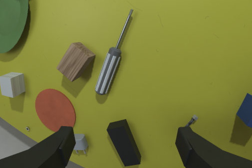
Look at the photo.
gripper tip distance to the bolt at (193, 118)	177 millimetres.
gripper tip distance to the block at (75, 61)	154 millimetres.
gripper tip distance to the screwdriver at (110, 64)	137 millimetres.
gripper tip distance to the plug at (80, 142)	203 millimetres.
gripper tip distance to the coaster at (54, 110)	226 millimetres.
